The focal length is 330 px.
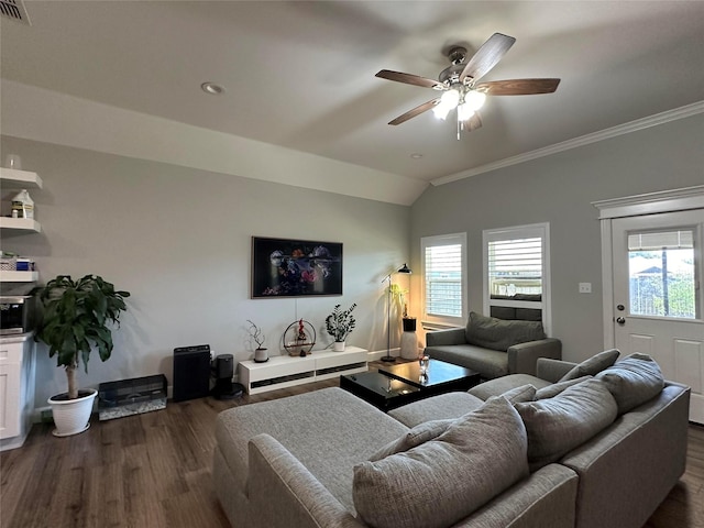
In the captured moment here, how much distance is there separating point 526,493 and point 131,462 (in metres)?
2.64

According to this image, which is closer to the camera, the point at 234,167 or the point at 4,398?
the point at 4,398

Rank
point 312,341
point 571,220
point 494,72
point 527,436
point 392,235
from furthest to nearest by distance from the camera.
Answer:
point 392,235
point 312,341
point 571,220
point 494,72
point 527,436

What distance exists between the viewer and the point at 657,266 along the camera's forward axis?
10.5 feet

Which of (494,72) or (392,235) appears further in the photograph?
(392,235)

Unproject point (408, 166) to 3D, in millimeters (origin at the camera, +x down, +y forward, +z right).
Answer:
(-1397, 4684, 813)

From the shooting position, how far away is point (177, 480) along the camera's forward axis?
2178mm

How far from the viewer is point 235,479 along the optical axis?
1602 mm

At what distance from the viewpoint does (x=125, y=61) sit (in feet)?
7.78

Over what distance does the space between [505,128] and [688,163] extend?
5.37 feet

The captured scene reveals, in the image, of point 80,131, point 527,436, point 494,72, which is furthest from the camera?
point 80,131

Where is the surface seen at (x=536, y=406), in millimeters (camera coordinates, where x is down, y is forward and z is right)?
(565, 1294, 730)

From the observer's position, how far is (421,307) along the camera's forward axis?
5.59 m

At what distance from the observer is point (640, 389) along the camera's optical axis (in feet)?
5.49

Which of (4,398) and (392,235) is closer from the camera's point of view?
(4,398)

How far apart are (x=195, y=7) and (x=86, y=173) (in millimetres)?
2315

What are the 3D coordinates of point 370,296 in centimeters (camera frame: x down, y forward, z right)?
(52, 527, 29)

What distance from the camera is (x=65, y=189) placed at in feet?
10.5

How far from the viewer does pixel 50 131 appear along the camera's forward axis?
3.07 m

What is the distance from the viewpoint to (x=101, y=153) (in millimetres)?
3361

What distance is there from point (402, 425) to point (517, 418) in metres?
0.89

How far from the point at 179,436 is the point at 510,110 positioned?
4.14m

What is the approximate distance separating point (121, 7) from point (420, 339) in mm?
5265
